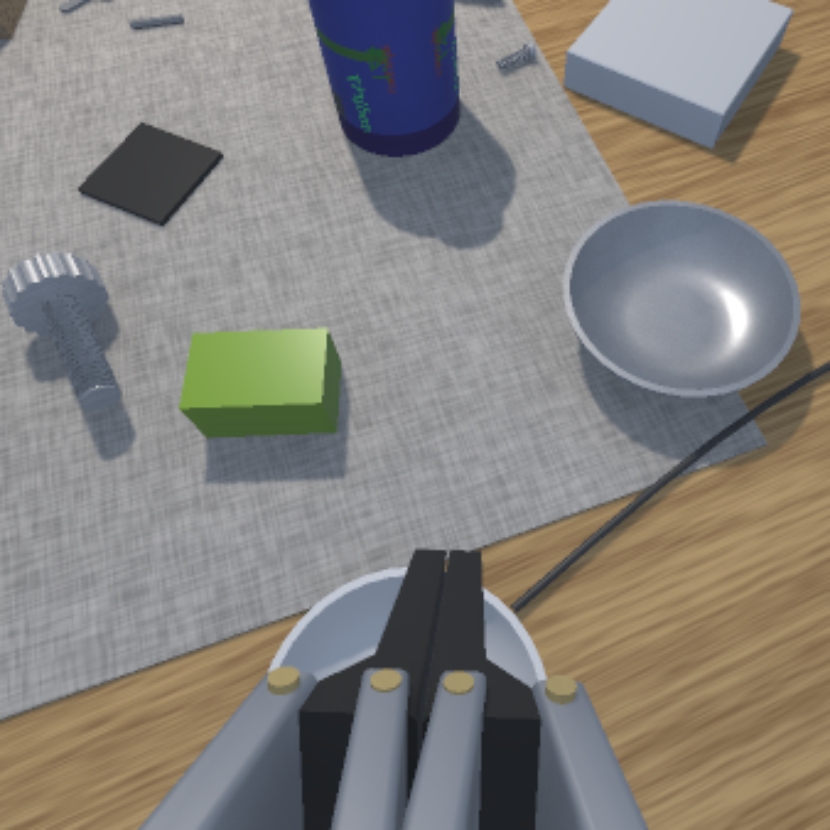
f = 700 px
TCP aim correction toward the bolt at (516,57)	18mm to the right, 163mm up.
the tile at (151,173) forward offset from the fingertips along the tool axis	246mm.
the bowl at (681,300) ahead of fingertips along the gripper's pointing direction	195mm.
hand lateral shift for the bowl at (681,300)	95mm to the right.
